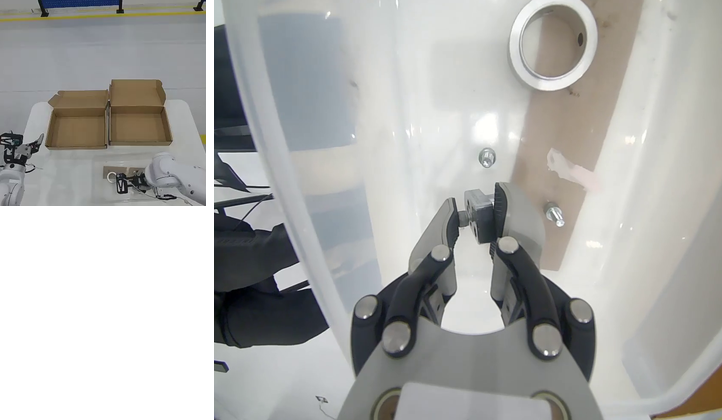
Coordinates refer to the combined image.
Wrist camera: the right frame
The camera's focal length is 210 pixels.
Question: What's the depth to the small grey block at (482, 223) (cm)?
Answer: 12.0 centimetres

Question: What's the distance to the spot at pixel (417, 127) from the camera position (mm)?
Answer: 145 millimetres

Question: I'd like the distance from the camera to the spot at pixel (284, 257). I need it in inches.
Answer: 24.1 inches

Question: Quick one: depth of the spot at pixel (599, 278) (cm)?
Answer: 19.7 centimetres

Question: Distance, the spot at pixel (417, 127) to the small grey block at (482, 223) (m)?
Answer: 0.085 metres

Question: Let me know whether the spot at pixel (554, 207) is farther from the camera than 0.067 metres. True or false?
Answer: True

